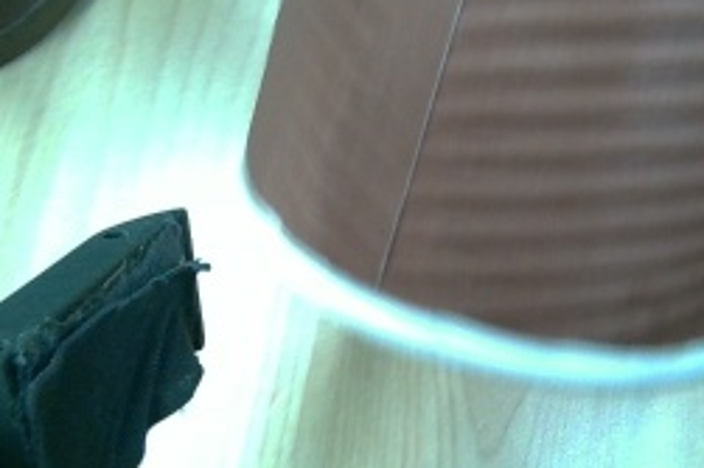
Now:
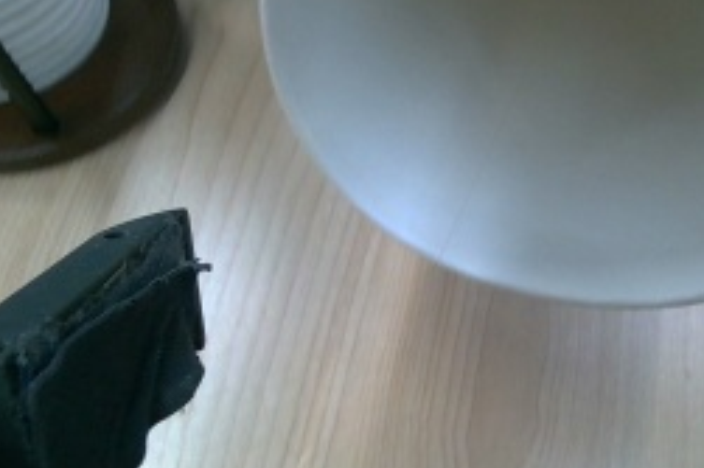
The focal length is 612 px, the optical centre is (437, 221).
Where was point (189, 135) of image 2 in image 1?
[124, 36]
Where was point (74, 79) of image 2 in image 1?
out of view
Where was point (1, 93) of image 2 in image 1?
out of view
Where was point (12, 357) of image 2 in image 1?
on the gripper
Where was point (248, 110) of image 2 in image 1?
[192, 3]
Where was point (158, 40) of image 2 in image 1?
out of view
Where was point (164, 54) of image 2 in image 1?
out of view
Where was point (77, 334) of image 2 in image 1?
on the gripper
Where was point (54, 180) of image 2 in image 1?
out of view
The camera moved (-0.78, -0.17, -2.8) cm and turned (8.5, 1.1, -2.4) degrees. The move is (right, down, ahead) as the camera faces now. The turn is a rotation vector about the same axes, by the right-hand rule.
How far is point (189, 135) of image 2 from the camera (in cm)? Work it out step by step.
In image 1: (124, 36)
Lens distortion: small
With the camera's turn undone = (124, 36) rotated by (-8.5, -1.1, 2.4) degrees = (126, 118)
Parallax in x = 126 − 189 = -63 px
Pixels from centre = 126 − 437 = -311 px
Depth = (focal length × move right − pixels from centre × move ahead) / parallax = (612 × (-0.78) − (-311) × (-2.8)) / (-63) = (-477.36 − 870.8) / (-63) = -1348.16 / (-63) = 21.4 cm
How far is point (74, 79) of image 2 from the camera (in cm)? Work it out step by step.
In image 1: out of view, so can't triangulate
Depth ≈ 19.9 cm
